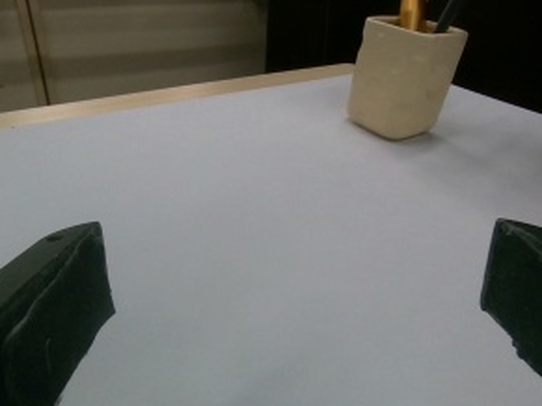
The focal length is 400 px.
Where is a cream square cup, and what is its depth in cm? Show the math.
Location: (406, 58)
Edges: (390, 139), (415, 32)
Size in pixels = sqrt((415 - 390)^2 + (139 - 32)^2) = 110 px
True size ≈ 10.3 cm
Distance from the camera = focal length * true size / size in pixels = 400 * 10.3 / 110 = 37.5 cm
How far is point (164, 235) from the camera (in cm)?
26.5
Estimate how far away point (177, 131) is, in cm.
39.7
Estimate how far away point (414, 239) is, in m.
0.288
